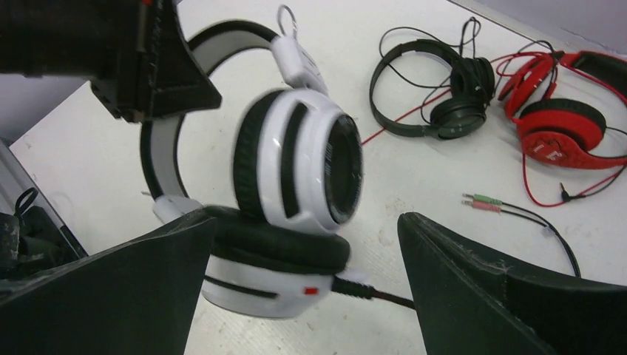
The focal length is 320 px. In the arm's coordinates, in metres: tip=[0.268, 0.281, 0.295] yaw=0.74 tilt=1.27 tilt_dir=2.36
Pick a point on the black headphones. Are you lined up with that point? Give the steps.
Black headphones: pixel (458, 115)
Where the gripper would land if lowered straight down: (312, 228)
Error right in the picture ≈ 0.159 m
Error up in the picture ≈ 0.188 m
Picture right, in the arm's axes = (cos(yaw), sin(yaw)) = (cos(0.74), sin(0.74)) = (0.738, 0.674)
Picture up, in the arm's axes = (-sin(yaw), cos(yaw)) = (-0.674, 0.738)
Move = error right × picture right + error up × picture up = 0.159 × (0.738, 0.674) + 0.188 × (-0.674, 0.738) = (-0.009, 0.246) m
Target = tip + move = (0.268, 0.281) + (-0.009, 0.246) = (0.259, 0.527) m
Distance to move = √((-0.009)² + 0.246²) = 0.246 m
Lined up (within 0.02 m)? 0.246 ≥ 0.02, so no
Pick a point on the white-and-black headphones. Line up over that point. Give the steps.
White-and-black headphones: pixel (279, 254)
Where the gripper would land if lowered straight down: (312, 228)
Error right in the picture ≈ -0.016 m
Error up in the picture ≈ -0.013 m
Picture right, in the arm's axes = (cos(yaw), sin(yaw)) = (cos(0.74), sin(0.74)) = (0.738, 0.674)
Picture up, in the arm's axes = (-sin(yaw), cos(yaw)) = (-0.674, 0.738)
Move = error right × picture right + error up × picture up = -0.016 × (0.738, 0.674) + (-0.013) × (-0.674, 0.738) = (-0.003, -0.020) m
Target = tip + move = (0.268, 0.281) + (-0.003, -0.020) = (0.265, 0.261) m
Distance to move = √((-0.003)² + (-0.020)²) = 0.02022 m
Lined up before moving (within 0.02 m)? 0.02022 ≥ 0.02, so no
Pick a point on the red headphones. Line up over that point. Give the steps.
Red headphones: pixel (560, 123)
Where the gripper would land if lowered straight down: (312, 228)
Error right in the picture ≈ 0.265 m
Error up in the picture ≈ 0.157 m
Picture right, in the arm's axes = (cos(yaw), sin(yaw)) = (cos(0.74), sin(0.74)) = (0.738, 0.674)
Picture up, in the arm's axes = (-sin(yaw), cos(yaw)) = (-0.674, 0.738)
Move = error right × picture right + error up × picture up = 0.265 × (0.738, 0.674) + 0.157 × (-0.674, 0.738) = (0.090, 0.294) m
Target = tip + move = (0.268, 0.281) + (0.090, 0.294) = (0.358, 0.575) m
Distance to move = √(0.090² + 0.294²) = 0.307 m
Lined up before moving (within 0.02 m)? 0.307 ≥ 0.02, so no
